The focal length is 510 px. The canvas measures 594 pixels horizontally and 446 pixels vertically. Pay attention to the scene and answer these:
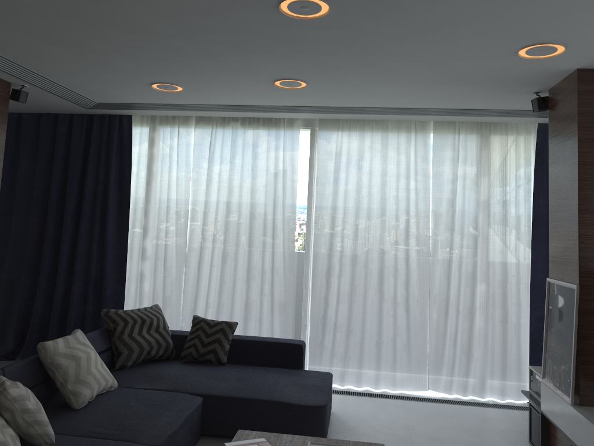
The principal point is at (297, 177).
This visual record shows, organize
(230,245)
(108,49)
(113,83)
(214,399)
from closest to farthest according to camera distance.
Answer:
(108,49), (214,399), (113,83), (230,245)

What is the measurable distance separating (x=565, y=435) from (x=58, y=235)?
478 cm

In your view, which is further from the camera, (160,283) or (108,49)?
(160,283)

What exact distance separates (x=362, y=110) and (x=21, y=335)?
4.12 meters

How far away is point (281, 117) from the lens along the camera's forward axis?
16.7 feet

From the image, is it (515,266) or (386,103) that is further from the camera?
(515,266)

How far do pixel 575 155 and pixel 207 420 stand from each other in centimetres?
298

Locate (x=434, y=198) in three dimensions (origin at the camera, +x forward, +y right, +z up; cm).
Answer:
(490, 131, -21)

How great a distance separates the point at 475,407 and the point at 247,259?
8.00 ft

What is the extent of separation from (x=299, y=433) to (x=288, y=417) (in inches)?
4.9

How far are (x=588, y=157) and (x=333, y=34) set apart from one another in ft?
5.77

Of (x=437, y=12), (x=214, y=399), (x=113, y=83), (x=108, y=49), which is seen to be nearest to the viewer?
(x=437, y=12)

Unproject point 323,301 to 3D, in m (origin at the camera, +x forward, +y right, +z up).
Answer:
(4.90, 0.26, -1.19)

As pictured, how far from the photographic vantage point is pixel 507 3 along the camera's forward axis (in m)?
2.39

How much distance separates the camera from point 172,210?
17.3 ft

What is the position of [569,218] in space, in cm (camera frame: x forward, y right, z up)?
(326, 174, -26)

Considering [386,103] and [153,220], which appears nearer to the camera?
[386,103]

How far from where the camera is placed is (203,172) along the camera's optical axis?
17.3 ft

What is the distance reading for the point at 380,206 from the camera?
493cm

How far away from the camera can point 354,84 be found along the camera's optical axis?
12.5 ft

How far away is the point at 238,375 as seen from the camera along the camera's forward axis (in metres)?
3.90

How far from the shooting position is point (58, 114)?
5.41 meters

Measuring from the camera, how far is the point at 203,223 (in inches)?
202
